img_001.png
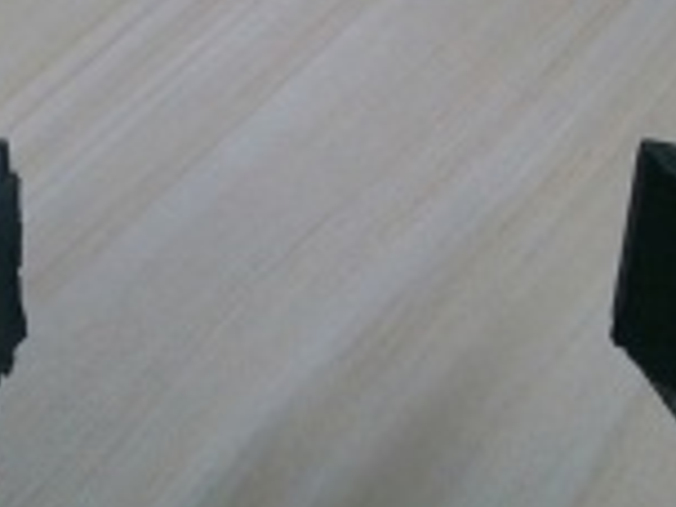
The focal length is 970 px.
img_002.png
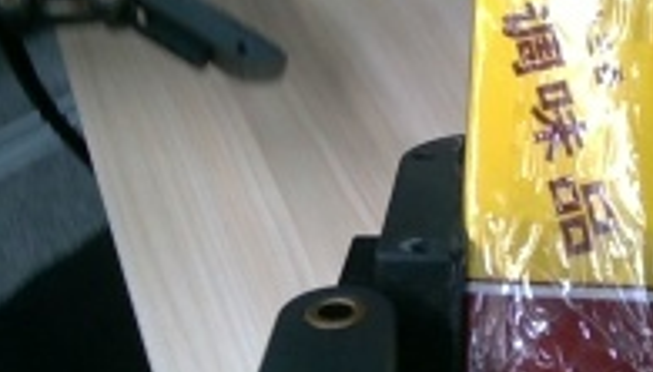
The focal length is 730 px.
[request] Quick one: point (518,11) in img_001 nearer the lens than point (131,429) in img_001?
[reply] no
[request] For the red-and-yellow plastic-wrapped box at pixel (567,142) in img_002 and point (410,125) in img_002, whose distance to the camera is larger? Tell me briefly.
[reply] Looks like point (410,125) in img_002.
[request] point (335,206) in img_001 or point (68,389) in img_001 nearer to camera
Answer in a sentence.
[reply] Point (68,389) in img_001 is the nearer one.
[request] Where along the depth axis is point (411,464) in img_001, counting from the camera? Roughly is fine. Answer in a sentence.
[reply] I'd estimate 15 centimeters.
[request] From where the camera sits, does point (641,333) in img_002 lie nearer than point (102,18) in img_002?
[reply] yes
